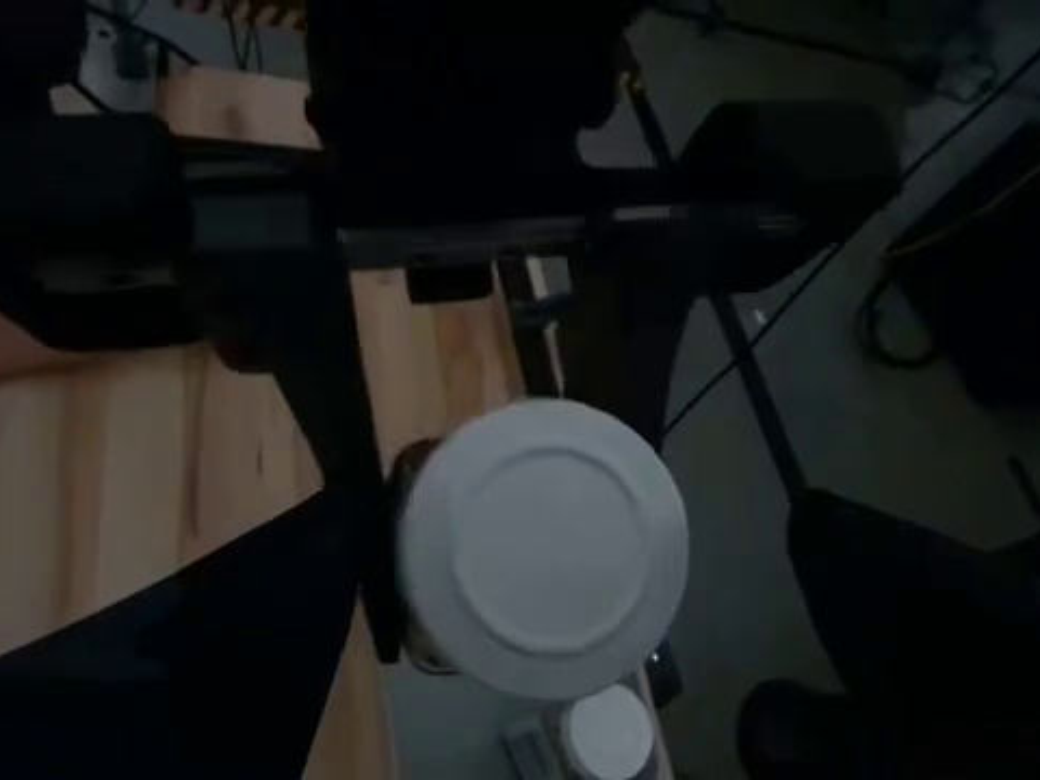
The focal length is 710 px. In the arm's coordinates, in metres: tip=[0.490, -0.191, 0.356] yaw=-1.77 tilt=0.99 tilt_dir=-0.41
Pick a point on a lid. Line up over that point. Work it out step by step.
Lid: pixel (542, 551)
Where the gripper would land: (585, 518)
Offset right in the image ~ -0.006 m
Offset up in the image ~ -0.004 m
Image right, in the arm's axes = (cos(yaw), sin(yaw)) = (cos(-1.77), sin(-1.77)) = (-0.198, -0.980)
Image up, in the arm's axes = (-sin(yaw), cos(yaw)) = (0.980, -0.198)
Move = offset right * image right + offset up * image up = -0.006 * (-0.198, -0.980) + (-0.004) * (0.980, -0.198) = (-0.003, 0.007) m
Goal = tip + move = (0.490, -0.191) + (-0.003, 0.007) = (0.487, -0.184) m
Length of the move = sqrt((-0.003)**2 + 0.007**2) = 0.008 m
Lined up to begin with (within 0.02 m)? 0.008 < 0.02, so yes
